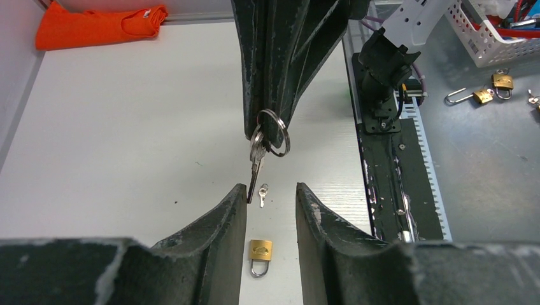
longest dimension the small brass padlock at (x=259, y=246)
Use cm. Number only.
5.9
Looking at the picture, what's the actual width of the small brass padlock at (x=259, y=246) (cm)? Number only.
3.6
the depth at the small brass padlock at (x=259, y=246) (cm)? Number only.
45.9
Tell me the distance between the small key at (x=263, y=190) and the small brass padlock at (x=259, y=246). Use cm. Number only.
9.9
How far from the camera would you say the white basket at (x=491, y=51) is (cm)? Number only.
54.1
